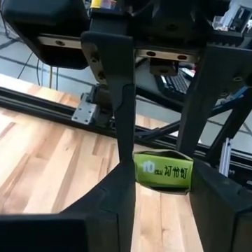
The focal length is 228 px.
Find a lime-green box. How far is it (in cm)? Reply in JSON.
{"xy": [164, 170], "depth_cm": 9.2}
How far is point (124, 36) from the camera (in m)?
0.121
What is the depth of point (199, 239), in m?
0.476
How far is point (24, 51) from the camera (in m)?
3.134
